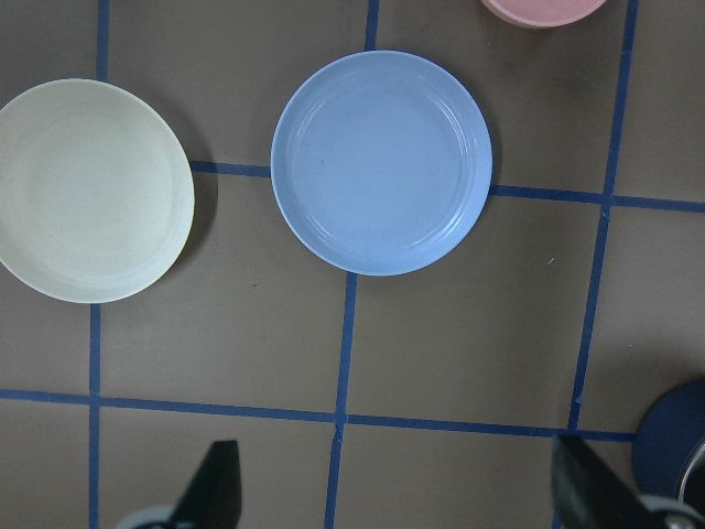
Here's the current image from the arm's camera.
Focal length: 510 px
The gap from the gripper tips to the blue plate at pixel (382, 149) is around 14.2 in.
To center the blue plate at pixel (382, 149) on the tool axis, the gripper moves 0.5 in to the right and 5.1 in up.
